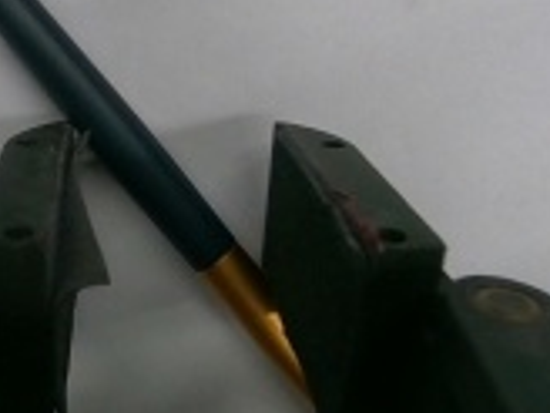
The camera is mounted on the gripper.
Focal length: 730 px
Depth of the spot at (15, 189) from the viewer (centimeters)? It's about 7.4 centimeters away.
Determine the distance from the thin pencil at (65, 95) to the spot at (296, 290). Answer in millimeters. Just about 43 millimeters.
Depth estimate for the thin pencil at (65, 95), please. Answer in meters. The thin pencil at (65, 95) sits about 0.102 meters away.
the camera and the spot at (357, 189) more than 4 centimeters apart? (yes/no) Yes
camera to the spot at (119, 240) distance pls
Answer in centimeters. Roughly 10.8 centimeters.
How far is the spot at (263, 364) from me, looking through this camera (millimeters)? I'd estimate 115 millimeters.
